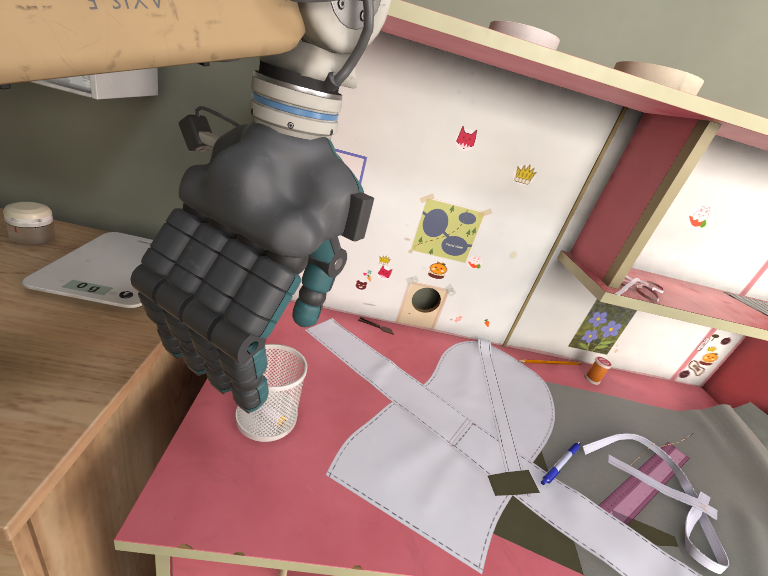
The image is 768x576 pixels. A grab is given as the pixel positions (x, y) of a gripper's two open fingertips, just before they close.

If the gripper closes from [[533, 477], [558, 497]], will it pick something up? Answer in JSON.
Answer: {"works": false, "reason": "off_balance"}

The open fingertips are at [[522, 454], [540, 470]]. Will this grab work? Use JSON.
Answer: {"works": false, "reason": "misses"}

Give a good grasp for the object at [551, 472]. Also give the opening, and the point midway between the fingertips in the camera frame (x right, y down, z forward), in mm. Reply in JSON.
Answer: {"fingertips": [[551, 455], [570, 471]], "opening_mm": 32, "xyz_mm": [274, 272, 583]}

